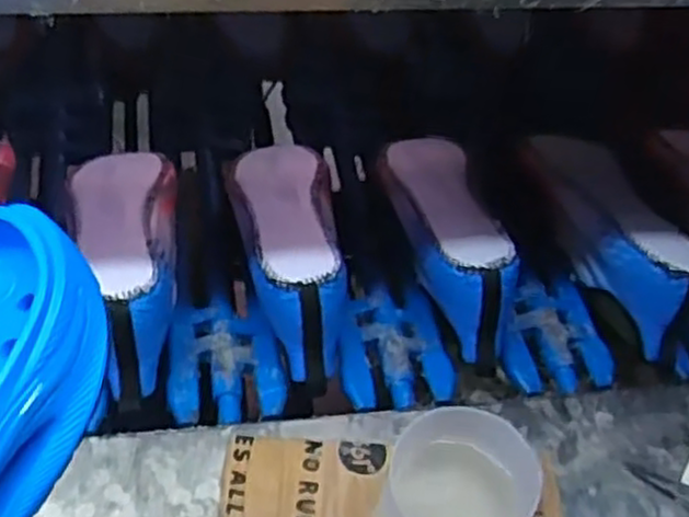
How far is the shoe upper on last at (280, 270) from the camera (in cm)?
67.3
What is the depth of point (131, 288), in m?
0.62
